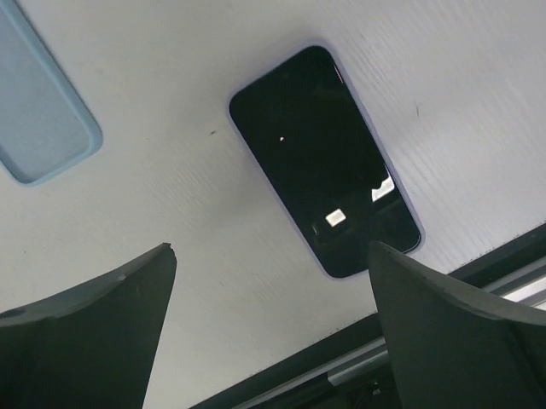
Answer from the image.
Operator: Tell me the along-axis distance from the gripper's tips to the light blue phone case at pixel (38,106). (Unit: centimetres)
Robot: about 11.6 centimetres
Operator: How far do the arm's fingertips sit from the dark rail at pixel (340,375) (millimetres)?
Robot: about 194 millimetres
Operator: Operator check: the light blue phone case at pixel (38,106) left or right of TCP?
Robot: left
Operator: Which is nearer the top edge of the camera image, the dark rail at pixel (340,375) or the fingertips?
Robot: the fingertips
